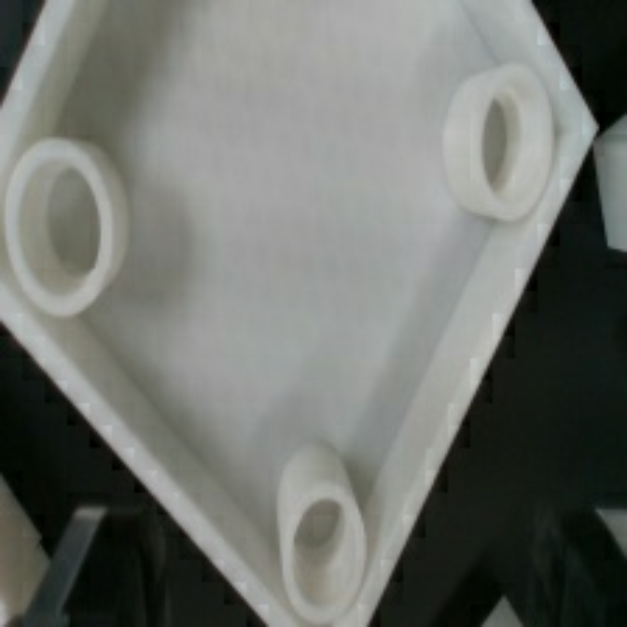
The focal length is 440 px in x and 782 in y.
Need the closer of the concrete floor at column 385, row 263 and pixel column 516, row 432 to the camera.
not in frame
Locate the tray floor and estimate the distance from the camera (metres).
column 267, row 267, 0.183 m
